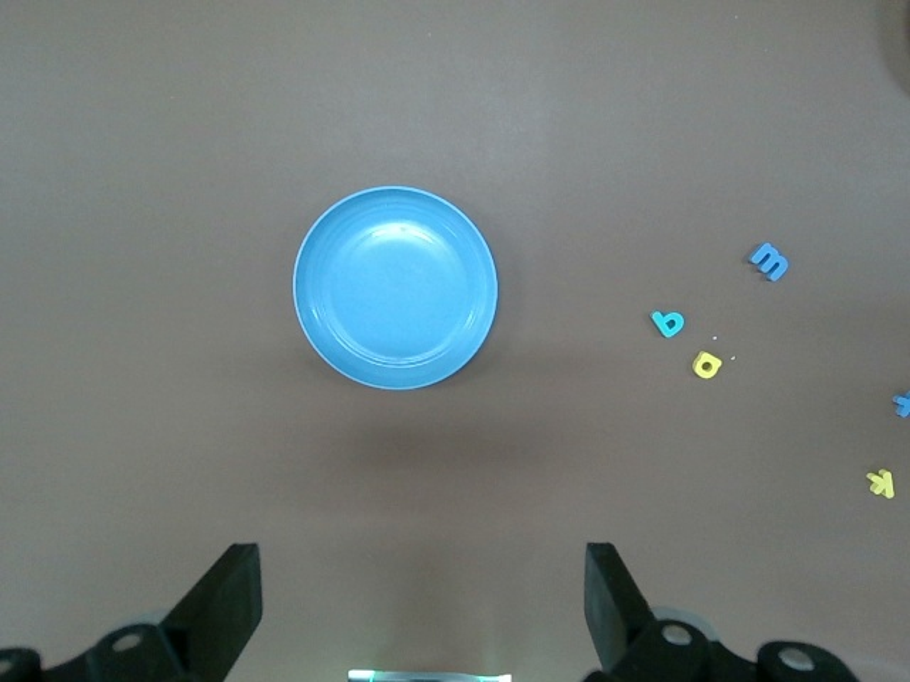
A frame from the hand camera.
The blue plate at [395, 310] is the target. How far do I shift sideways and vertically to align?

54 millimetres left, 65 millimetres up

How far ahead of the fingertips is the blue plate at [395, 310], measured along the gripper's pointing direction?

roughly 399 millimetres

